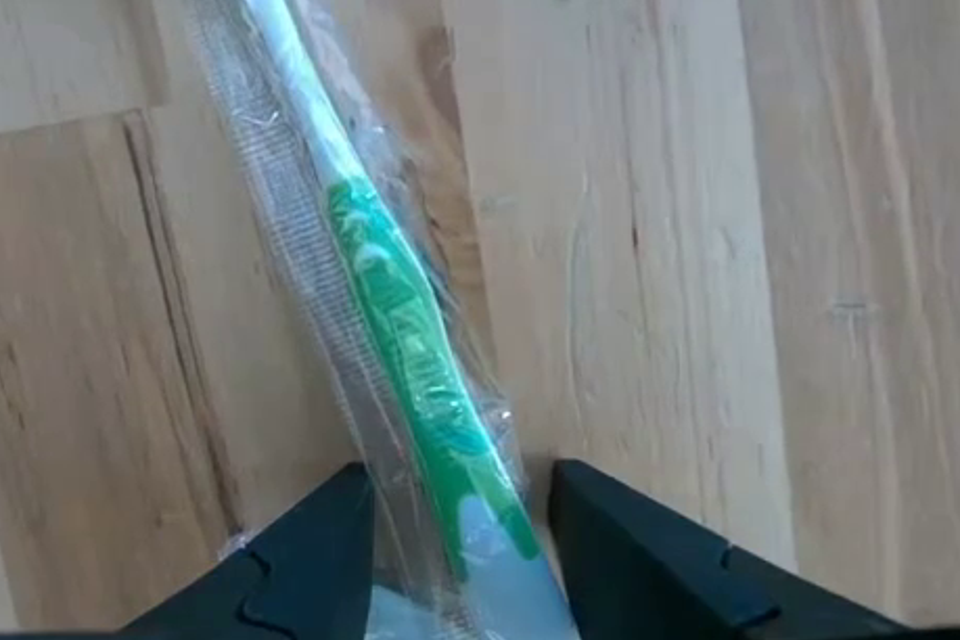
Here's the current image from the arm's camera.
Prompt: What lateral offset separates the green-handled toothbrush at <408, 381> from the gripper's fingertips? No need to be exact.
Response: Around 1 centimetre to the left.

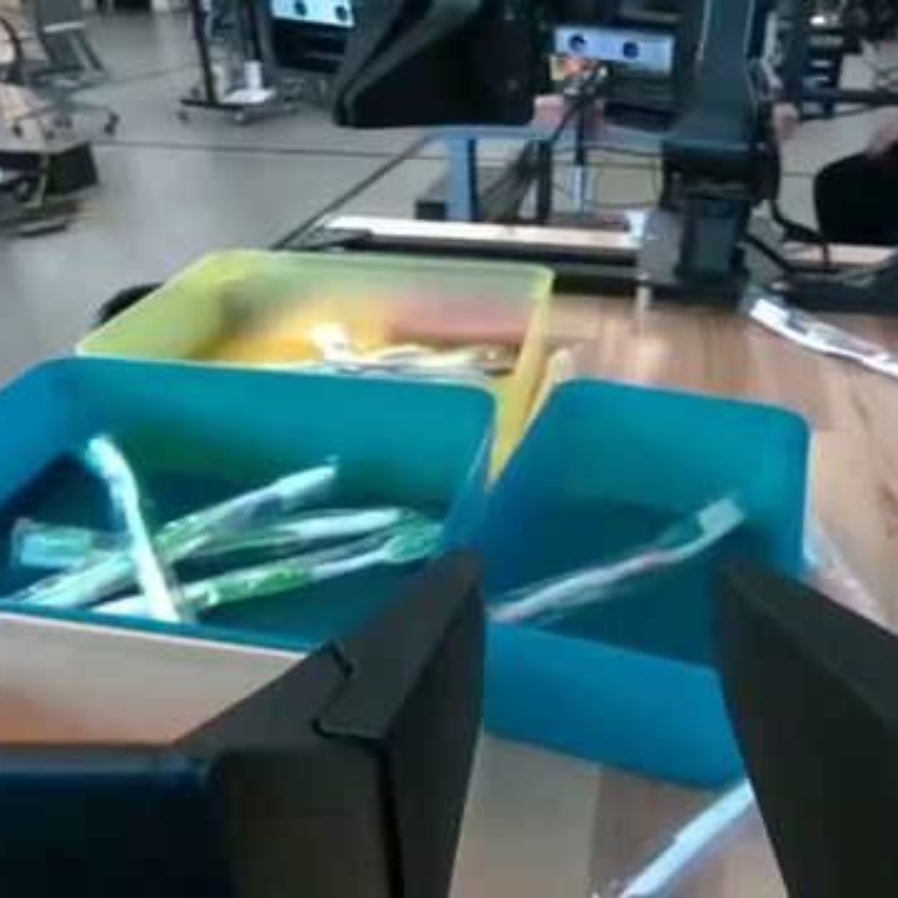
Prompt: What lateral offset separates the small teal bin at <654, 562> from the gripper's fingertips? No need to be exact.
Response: Around 5 centimetres to the right.

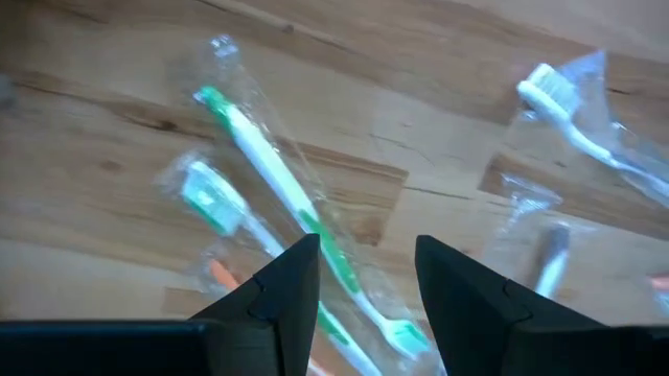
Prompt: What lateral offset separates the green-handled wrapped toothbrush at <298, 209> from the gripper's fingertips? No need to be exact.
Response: Around 3 centimetres to the left.

